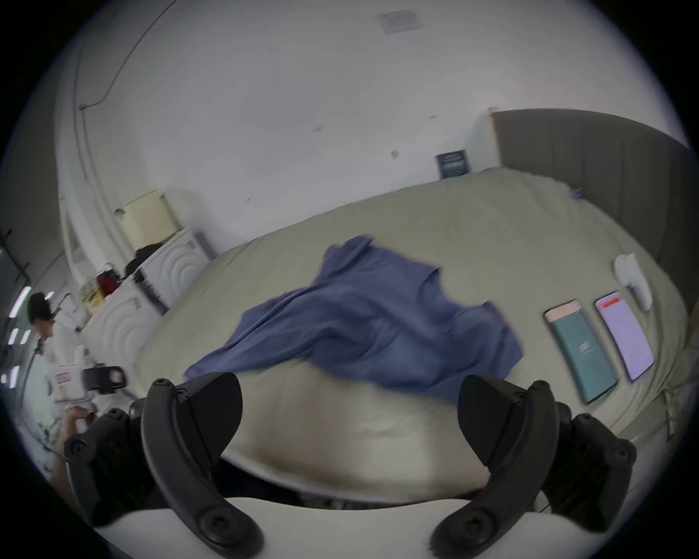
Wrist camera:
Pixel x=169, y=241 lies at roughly 43.8 inches from the camera.
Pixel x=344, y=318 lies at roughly 14.1 inches from the camera.
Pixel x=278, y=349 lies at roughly 14.4 inches from the camera.
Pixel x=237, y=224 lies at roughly 54.2 inches from the camera.
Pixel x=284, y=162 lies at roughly 42.1 inches from the camera.
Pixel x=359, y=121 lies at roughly 35.1 inches from the camera.
